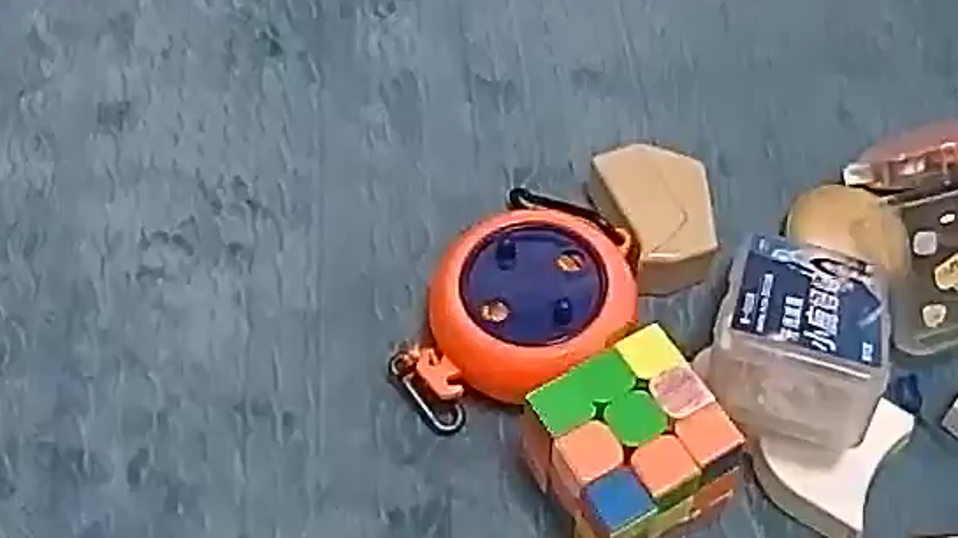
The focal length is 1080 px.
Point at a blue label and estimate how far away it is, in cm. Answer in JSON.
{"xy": [802, 298], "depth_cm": 36.1}
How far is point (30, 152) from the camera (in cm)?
47.1
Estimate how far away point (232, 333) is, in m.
0.423
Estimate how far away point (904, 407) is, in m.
0.394
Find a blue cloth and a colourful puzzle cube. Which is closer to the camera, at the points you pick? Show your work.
Blue cloth: at (206, 153), depth ≈ 46.4 cm
Colourful puzzle cube: at (635, 447), depth ≈ 33.8 cm
Compare the depths: 33.8 < 46.4
Closer to the camera: colourful puzzle cube
